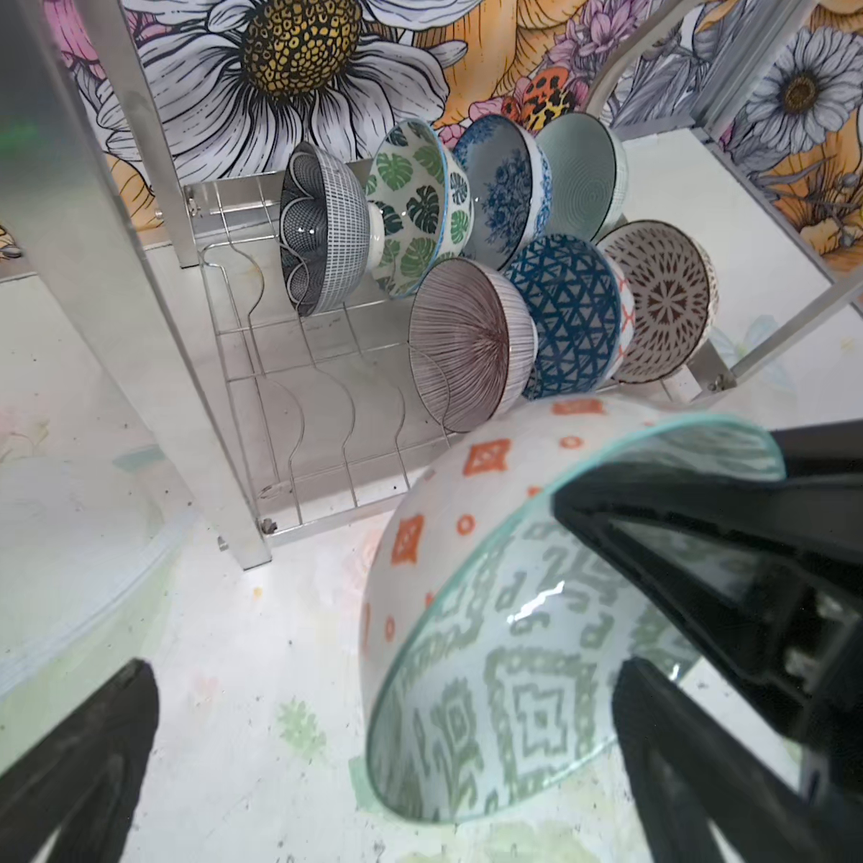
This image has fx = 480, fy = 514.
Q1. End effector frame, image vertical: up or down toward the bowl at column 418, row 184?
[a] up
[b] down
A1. a

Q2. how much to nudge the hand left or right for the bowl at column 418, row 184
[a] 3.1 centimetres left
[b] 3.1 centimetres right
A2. b

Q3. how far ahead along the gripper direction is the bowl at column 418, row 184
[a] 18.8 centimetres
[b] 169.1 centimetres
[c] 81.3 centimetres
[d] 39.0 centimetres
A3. d

